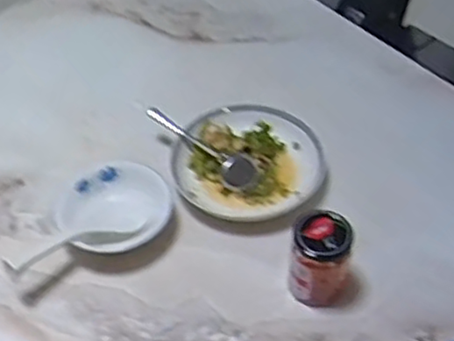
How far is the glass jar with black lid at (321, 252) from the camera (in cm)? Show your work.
Opposite edges: (326, 209), (313, 307)
Actual size across the line of sight ≈ 11.0 cm
Apparent size = √((326 − 313)² + (307 − 209)²) = 99 px
Focal length ≈ 640 px
Distance from the camera = focal length × actual size / apparent size = 640 × 11.0 / 99 = 71.1 cm
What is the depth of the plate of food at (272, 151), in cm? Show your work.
Opposite edges: (170, 163), (327, 163)
Actual size across the line of sight ≈ 20.9 cm
Apparent size = 327 − 170 = 157 px
Distance from the camera = focal length × actual size / apparent size = 640 × 20.9 / 157 = 85.2 cm
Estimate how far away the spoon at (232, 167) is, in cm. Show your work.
Opposite edges: (155, 107), (248, 188)
Actual size across the line of sight ≈ 16.7 cm
Apparent size = √((248 − 155)² + (188 − 107)²) = 123 px
Distance from the camera = focal length × actual size / apparent size = 640 × 16.7 / 123 = 86.9 cm
